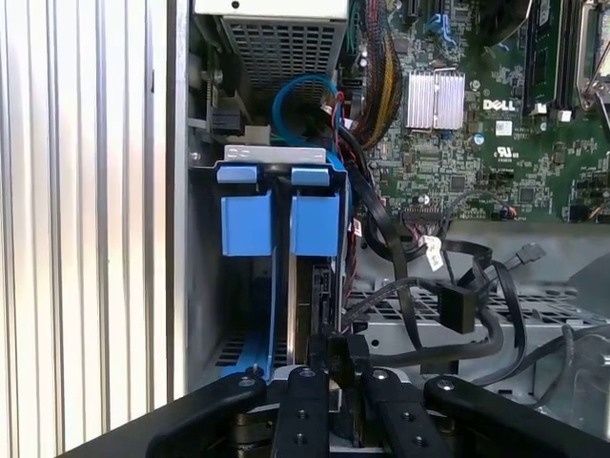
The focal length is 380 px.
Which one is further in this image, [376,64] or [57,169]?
[57,169]

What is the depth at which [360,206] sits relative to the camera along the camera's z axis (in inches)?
9.20

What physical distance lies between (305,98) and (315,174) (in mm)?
103

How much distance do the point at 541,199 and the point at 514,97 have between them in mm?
85

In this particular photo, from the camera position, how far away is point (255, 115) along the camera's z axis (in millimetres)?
249

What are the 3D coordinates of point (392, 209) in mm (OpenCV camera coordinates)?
(69, -19, 302)

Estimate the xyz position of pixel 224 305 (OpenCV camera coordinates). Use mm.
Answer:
(-53, 47, 246)

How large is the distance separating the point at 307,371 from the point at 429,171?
8.83 inches

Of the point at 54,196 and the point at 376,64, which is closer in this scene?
the point at 376,64

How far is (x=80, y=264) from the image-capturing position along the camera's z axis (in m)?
0.33

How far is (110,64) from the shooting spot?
12.27 inches

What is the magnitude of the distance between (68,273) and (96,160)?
0.10m

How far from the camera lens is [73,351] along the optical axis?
1.089 ft

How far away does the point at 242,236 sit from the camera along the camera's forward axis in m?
0.17

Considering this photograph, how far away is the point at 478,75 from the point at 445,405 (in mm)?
277

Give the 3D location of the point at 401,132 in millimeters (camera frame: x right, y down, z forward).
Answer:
(76, -80, 297)

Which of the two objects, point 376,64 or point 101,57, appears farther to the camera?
point 101,57

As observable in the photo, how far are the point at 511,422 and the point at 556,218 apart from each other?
27.6 cm

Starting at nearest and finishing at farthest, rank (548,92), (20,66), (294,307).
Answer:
(294,307), (548,92), (20,66)

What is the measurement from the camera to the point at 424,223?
0.978ft

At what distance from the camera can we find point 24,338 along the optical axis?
329 mm

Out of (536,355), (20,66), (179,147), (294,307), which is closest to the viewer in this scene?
(179,147)

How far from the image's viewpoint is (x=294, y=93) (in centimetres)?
23.5
